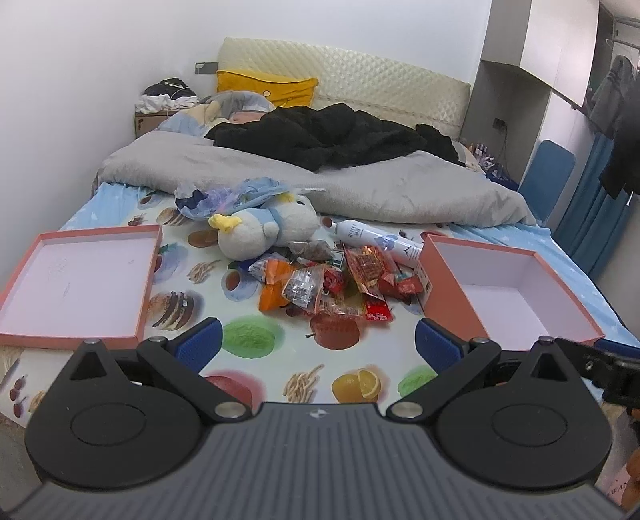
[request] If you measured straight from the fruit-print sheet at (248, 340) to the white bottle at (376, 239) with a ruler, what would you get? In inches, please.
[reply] 14.4
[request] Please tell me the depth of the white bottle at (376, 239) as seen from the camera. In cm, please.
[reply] 66.6
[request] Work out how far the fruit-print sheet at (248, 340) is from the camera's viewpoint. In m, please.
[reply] 0.438
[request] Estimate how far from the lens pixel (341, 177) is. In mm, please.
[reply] 834
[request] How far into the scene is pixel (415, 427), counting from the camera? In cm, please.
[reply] 5.3
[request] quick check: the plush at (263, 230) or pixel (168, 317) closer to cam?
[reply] pixel (168, 317)
